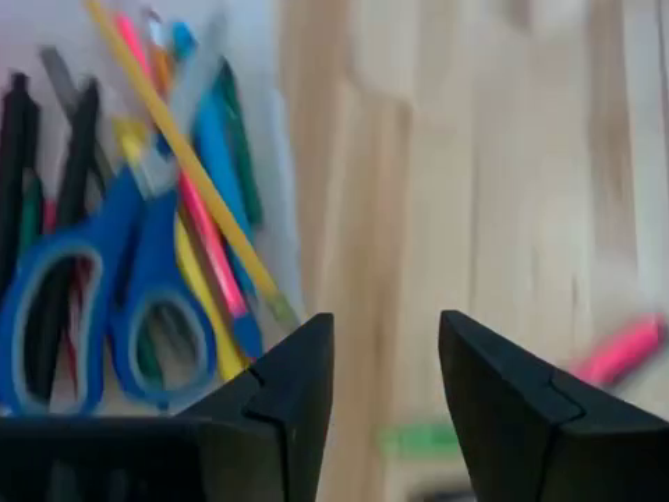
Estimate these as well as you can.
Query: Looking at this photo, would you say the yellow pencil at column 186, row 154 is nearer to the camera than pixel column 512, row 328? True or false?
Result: true
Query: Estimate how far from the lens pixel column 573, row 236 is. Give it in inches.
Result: 11 in
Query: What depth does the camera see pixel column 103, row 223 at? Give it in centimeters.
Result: 18 cm
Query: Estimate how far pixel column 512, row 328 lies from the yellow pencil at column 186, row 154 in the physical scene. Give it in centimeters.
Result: 20 cm
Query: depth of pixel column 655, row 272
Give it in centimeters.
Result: 30 cm
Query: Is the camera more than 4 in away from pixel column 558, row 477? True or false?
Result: false
